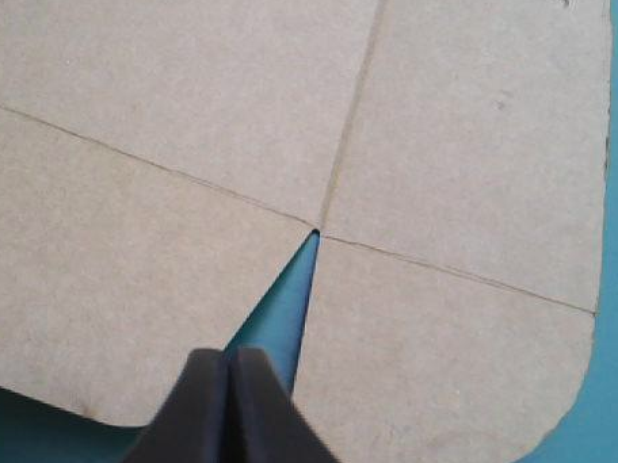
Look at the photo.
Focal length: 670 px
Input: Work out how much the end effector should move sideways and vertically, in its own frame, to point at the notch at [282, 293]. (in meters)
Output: It's 0.020m to the right and 0.034m down.
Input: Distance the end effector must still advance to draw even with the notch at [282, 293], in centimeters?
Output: 10.8cm from the fingertips.
